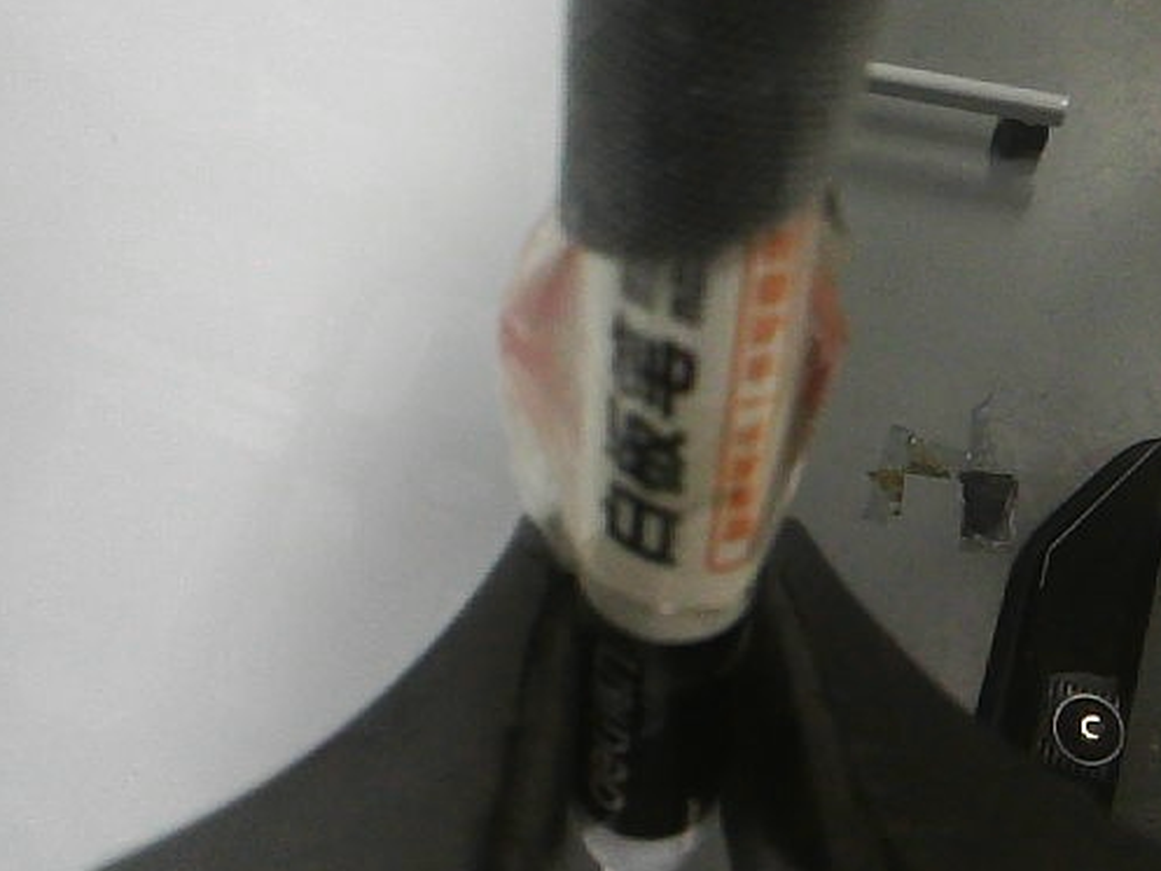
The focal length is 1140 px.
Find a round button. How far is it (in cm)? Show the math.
Pixel: (1087, 718)
Endpoints: (1087, 694), (1087, 764)
Apparent size = 764 - 694 = 70 px
Actual size ≈ 4.8 cm
Depth = focal length * actual size / apparent size = 1140 * 4.8 / 70 = 78.2 cm
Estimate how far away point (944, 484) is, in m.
1.030
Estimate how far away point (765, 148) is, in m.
0.079
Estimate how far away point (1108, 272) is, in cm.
108.2
